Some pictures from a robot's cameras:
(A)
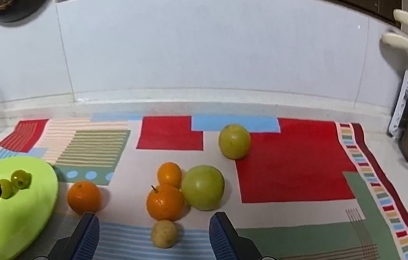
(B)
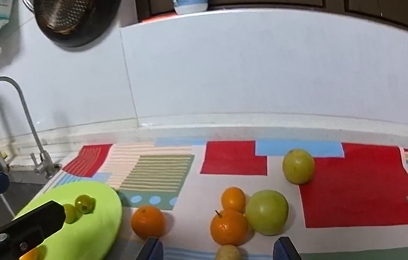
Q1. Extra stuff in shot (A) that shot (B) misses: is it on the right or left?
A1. Right

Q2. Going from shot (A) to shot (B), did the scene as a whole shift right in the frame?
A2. Yes

